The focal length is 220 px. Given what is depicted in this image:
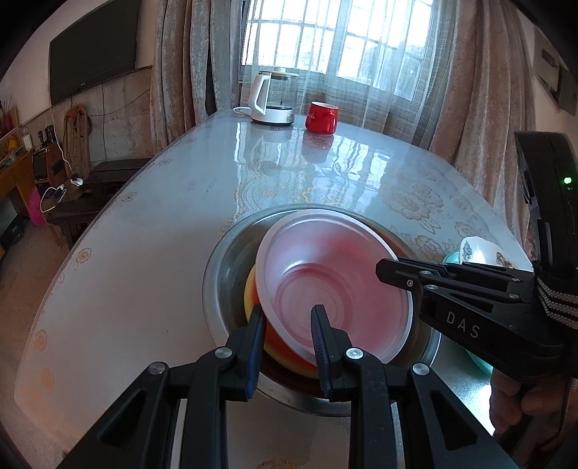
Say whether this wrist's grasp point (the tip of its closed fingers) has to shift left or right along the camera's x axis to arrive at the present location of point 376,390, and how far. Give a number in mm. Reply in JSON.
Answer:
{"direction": "right", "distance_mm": 29}

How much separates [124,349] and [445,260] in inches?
14.49

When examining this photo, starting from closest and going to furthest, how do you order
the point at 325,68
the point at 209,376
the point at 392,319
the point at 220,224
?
the point at 209,376
the point at 392,319
the point at 220,224
the point at 325,68

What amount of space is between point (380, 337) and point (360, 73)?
1.171m

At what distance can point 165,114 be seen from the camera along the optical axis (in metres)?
0.881

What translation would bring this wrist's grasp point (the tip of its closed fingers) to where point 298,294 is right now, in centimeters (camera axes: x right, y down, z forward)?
(0.9, 0.0, 4.7)

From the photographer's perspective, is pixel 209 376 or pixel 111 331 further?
pixel 111 331

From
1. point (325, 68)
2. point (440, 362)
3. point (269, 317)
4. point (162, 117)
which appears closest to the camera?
point (269, 317)

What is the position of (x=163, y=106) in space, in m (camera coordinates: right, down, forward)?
(-0.653, -0.763, 0.844)

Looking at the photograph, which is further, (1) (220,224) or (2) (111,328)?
(1) (220,224)

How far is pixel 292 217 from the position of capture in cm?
15.9

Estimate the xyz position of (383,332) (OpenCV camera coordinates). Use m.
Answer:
(0.068, 0.057, 0.140)

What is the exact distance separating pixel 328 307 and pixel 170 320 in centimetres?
13.5

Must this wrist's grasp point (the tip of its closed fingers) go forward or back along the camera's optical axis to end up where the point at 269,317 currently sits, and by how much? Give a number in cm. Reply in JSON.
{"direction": "back", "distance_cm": 2.2}

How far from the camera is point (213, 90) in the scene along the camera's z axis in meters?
0.772

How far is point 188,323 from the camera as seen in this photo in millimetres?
163

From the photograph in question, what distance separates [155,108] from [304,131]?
908 mm

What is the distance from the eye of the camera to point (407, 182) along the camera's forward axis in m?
0.434

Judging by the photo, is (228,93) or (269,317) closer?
(269,317)

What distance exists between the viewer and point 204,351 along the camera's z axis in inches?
5.91

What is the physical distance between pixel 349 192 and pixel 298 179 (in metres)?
0.087

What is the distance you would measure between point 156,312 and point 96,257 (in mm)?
121

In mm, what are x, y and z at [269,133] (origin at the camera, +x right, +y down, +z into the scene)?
(-45, -303, 510)

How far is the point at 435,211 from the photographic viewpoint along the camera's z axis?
0.367 meters

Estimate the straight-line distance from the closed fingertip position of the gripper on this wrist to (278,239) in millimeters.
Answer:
49

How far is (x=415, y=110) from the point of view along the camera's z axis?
853 millimetres

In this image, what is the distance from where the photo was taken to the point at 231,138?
1.512ft
